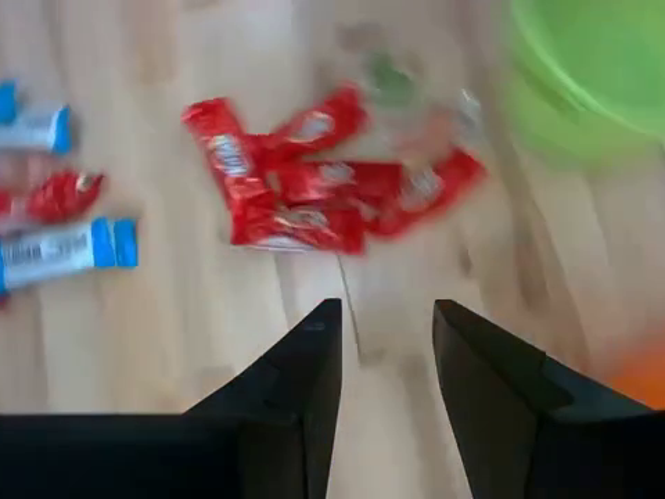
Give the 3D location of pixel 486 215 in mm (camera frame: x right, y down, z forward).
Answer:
(104, -23, 297)

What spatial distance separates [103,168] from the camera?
33.5cm

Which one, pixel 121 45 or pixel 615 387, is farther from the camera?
pixel 121 45

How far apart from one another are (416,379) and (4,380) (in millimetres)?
290

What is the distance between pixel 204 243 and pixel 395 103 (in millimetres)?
165

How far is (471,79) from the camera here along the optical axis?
0.307 m

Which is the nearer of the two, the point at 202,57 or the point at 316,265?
the point at 316,265

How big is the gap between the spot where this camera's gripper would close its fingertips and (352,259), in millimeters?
197

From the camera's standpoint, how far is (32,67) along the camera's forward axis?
13.83 inches

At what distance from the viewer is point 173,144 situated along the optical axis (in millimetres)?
330

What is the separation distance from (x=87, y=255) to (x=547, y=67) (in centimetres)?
29.7

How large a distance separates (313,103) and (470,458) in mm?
277

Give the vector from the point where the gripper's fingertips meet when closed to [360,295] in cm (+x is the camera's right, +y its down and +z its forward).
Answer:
(0.3, 1.3, 19.4)

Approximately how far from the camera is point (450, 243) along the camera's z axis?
0.978ft

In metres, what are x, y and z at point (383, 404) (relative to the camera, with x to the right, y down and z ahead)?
(0.033, 0.101, 0.294)

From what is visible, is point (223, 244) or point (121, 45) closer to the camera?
point (223, 244)

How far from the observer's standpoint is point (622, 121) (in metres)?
0.184

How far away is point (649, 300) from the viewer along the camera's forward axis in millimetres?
278

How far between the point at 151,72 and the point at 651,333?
389 mm

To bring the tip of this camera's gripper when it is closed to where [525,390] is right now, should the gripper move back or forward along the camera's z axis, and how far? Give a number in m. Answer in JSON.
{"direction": "back", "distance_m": 0.044}

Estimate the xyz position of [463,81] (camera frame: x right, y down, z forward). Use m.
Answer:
(0.091, -0.117, 0.307)

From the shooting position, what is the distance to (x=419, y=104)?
0.310 m

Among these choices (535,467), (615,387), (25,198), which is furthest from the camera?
(25,198)

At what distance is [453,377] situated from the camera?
92 millimetres

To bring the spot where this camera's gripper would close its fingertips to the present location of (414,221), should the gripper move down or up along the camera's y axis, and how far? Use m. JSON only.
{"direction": "up", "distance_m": 0.036}

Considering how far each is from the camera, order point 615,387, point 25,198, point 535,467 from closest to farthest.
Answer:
point 535,467, point 615,387, point 25,198

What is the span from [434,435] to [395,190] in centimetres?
16.0
